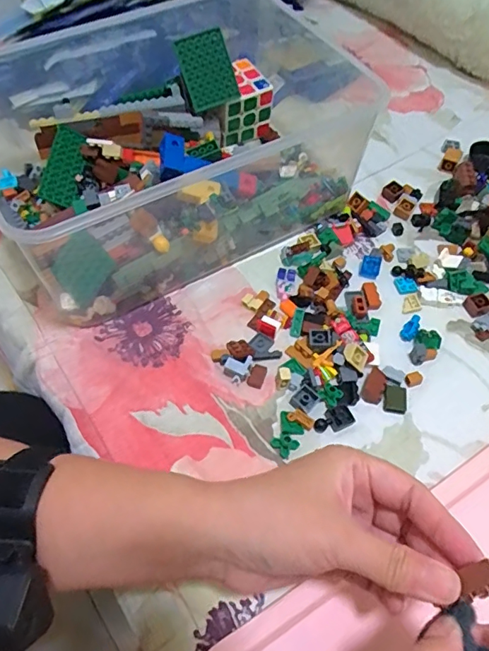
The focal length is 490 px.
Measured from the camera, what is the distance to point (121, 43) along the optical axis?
0.479 meters

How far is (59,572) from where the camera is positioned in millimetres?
255

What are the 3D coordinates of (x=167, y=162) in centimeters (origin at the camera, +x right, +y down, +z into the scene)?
(-6.1, -13.0, 38.8)

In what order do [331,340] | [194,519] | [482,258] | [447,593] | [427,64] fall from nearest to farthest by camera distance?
[447,593]
[194,519]
[331,340]
[482,258]
[427,64]

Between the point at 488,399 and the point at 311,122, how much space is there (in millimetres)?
336

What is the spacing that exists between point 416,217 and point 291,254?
0.455 feet

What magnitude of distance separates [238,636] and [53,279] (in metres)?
0.300

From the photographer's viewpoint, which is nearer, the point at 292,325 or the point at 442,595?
the point at 442,595

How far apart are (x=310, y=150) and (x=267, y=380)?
0.885 feet

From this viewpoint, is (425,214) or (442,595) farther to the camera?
(425,214)

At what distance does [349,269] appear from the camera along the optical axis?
1.430 ft

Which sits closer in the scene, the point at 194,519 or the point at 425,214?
the point at 194,519

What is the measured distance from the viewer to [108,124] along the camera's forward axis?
46.5 cm

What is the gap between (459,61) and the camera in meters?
0.578

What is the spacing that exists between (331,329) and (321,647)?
0.213 m

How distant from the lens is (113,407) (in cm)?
35.1

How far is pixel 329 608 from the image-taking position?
0.288 metres

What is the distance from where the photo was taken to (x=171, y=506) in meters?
0.249

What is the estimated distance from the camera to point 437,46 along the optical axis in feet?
1.923

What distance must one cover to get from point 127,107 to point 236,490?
0.381 m

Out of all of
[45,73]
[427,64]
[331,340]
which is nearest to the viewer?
[331,340]

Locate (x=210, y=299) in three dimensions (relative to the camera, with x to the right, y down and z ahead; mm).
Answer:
(-29, -22, 415)

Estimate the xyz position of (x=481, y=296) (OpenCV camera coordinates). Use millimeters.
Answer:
(199, -24, 407)
